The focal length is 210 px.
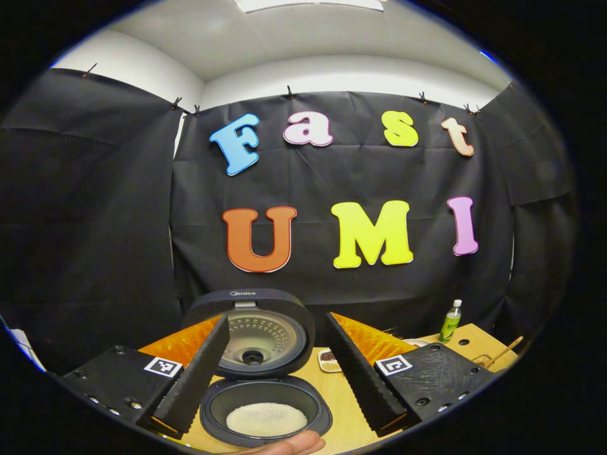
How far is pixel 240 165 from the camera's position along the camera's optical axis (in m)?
0.830

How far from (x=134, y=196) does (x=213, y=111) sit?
68.1 cm

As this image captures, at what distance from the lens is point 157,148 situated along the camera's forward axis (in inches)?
27.74

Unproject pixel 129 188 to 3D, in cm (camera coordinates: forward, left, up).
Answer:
(59.2, 71.5, 19.3)

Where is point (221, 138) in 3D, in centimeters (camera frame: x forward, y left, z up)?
(84.7, 39.2, 50.4)

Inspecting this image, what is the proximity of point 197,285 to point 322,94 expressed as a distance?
124.4 cm

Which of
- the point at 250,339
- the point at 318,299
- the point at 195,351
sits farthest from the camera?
the point at 318,299

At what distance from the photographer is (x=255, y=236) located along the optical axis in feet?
2.584

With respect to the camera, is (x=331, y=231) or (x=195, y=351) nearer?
(x=195, y=351)

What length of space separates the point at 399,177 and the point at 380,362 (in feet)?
2.804

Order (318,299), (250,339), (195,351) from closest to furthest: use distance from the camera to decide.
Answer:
(195,351), (250,339), (318,299)

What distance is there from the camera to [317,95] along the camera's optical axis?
0.840 meters

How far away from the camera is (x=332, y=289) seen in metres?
0.753

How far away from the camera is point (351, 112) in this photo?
81.7 cm

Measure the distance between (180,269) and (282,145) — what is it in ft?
2.615

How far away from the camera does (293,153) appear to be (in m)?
0.827

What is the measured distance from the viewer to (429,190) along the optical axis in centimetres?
75.2

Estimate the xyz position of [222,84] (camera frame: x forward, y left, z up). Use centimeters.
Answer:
(124.8, 67.2, 147.1)

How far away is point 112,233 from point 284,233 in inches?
28.07

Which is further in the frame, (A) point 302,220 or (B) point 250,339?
(A) point 302,220

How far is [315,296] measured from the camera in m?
0.752

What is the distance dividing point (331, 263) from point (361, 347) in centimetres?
68.1

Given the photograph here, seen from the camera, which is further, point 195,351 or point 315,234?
point 315,234
